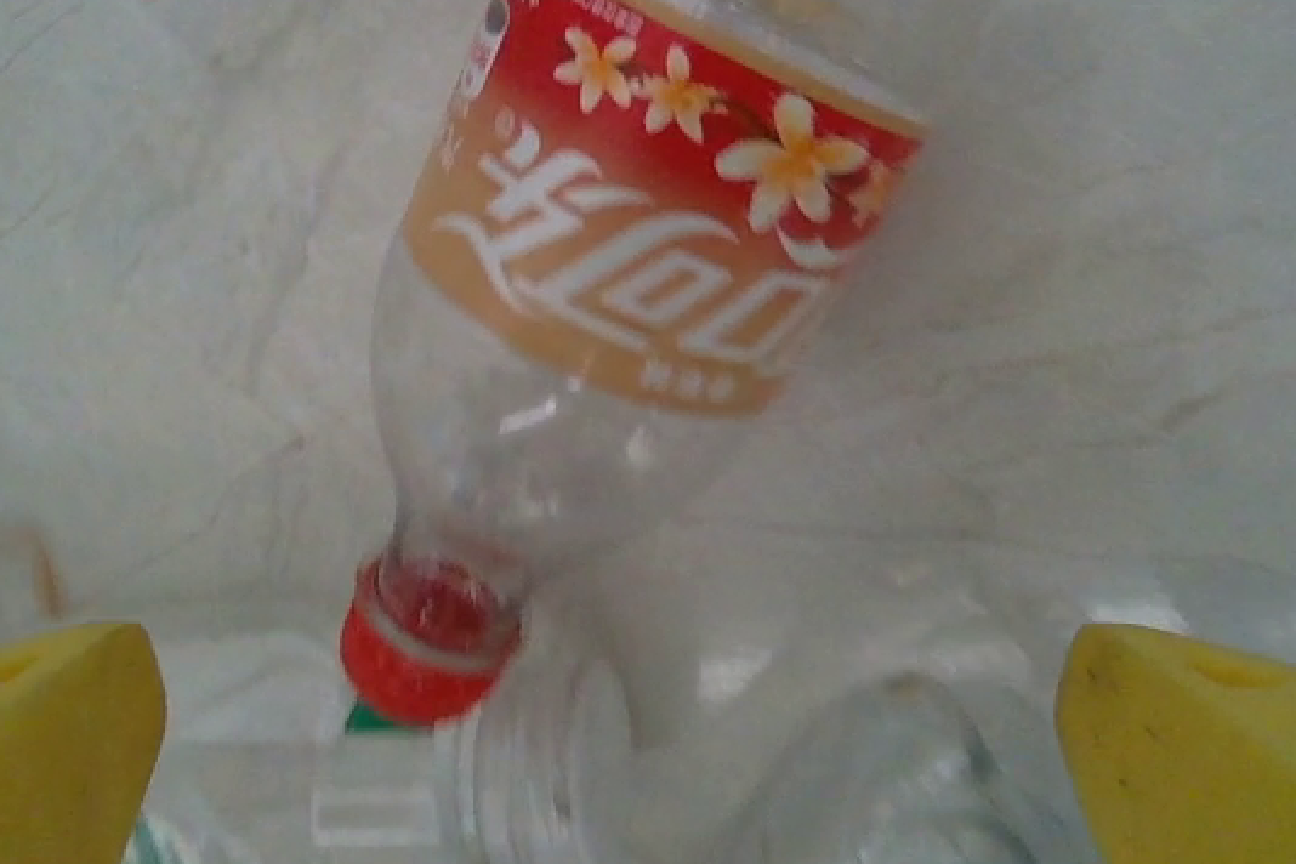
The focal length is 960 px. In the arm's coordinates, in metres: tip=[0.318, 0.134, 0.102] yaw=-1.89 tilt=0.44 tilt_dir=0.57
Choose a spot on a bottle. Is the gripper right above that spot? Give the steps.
Bottle: at (632, 132)
Going straight down, the gripper lands at: (775, 424)
Gap right in the picture ≈ -0.006 m
Gap up in the picture ≈ 0.052 m
Picture right, in the arm's axes = (cos(yaw), sin(yaw)) = (cos(-1.89), sin(-1.89)) = (-0.314, -0.949)
Picture up, in the arm's axes = (-sin(yaw), cos(yaw)) = (0.949, -0.314)
Move = gap right × picture right + gap up × picture up = -0.006 × (-0.314, -0.949) + 0.052 × (0.949, -0.314) = (0.051, -0.011) m
Target = tip + move = (0.318, 0.134) + (0.051, -0.011) = (0.369, 0.123) m
Length of the move = √(0.051² + (-0.011)²) = 0.052 m
Lined up (within 0.02 m)? 0.052 ≥ 0.02, so no
